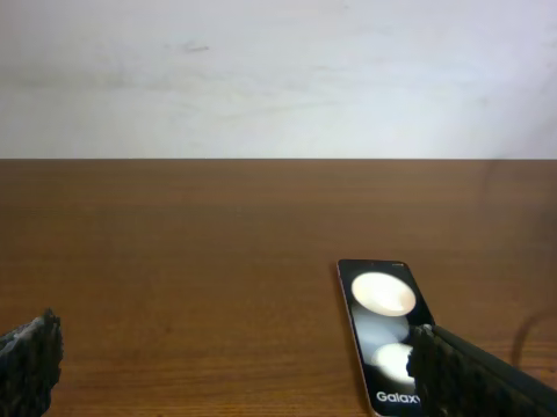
**How do the phone located at (380, 328) and point (121, 136) compare, which is closer to the camera?**
phone located at (380, 328)

**Please determine how far apart point (491, 240) and the phone located at (380, 328) are. [metres] Number only.**
0.220

**Distance between point (273, 64) and point (316, 86) please
[metres] Number only.**
0.074

**Give me the depth of point (429, 304). [metres] Number only.**
0.358

